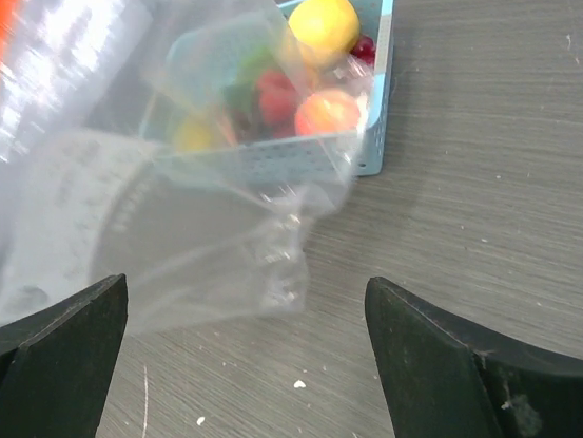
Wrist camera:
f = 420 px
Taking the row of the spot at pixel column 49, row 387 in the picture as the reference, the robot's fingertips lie above it.
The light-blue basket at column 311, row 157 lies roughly 287 millimetres from the fingertips.
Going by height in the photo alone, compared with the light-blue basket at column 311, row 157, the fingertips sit lower.
